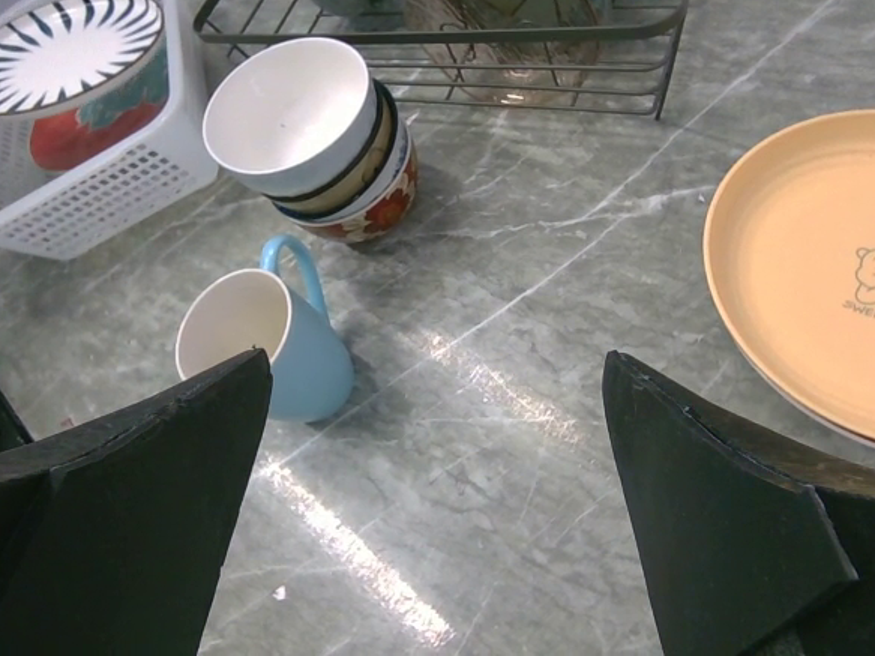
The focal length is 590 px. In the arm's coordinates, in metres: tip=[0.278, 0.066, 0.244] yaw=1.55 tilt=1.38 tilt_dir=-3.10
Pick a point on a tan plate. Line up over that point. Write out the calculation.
Tan plate: at (814, 221)
Spot straight below the gripper: (575, 506)
Offset right in the image ≈ 0.158 m
Offset up in the image ≈ 0.148 m
Image right, in the arm's axes = (cos(yaw), sin(yaw)) = (cos(1.55), sin(1.55)) = (0.021, 1.000)
Image up, in the arm's axes = (-sin(yaw), cos(yaw)) = (-1.000, 0.021)
Move = offset right × image right + offset up × image up = 0.158 × (0.021, 1.000) + 0.148 × (-1.000, 0.021) = (-0.145, 0.161) m
Target = tip + move = (0.278, 0.066) + (-0.145, 0.161) = (0.133, 0.227) m
Length of the move = √((-0.145)² + 0.161²) = 0.217 m
Lined up before the move (within 0.02 m)? 0.217 ≥ 0.02, so no
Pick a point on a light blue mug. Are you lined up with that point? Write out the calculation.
Light blue mug: at (248, 309)
Spot straight below the gripper: (575, 506)
Offset right in the image ≈ -0.190 m
Offset up in the image ≈ 0.118 m
Image right, in the arm's axes = (cos(yaw), sin(yaw)) = (cos(1.55), sin(1.55)) = (0.021, 1.000)
Image up, in the arm's axes = (-sin(yaw), cos(yaw)) = (-1.000, 0.021)
Move = offset right × image right + offset up × image up = -0.190 × (0.021, 1.000) + 0.118 × (-1.000, 0.021) = (-0.122, -0.188) m
Target = tip + move = (0.278, 0.066) + (-0.122, -0.188) = (0.156, -0.122) m
Length of the move = √((-0.122)² + (-0.188)²) = 0.224 m
Lined up (within 0.02 m)? 0.224 ≥ 0.02, so no
